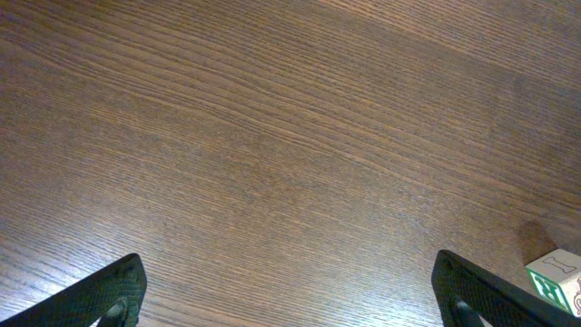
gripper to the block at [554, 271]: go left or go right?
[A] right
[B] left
A
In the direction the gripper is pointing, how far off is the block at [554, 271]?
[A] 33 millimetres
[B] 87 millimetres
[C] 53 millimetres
B
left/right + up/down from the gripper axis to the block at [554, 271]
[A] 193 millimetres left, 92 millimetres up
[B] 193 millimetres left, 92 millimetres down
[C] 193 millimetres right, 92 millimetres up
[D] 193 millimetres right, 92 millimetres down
D
